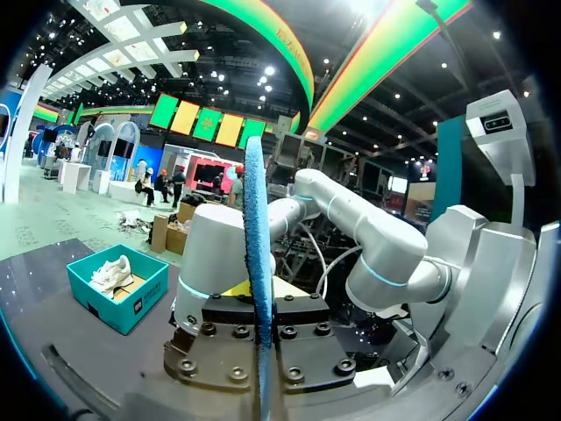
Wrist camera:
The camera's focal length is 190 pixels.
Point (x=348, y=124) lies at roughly 6.22 metres from the camera.
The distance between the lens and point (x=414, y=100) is 3.53 metres.
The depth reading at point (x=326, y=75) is 4.23 metres.
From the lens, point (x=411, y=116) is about 4.21 metres away.
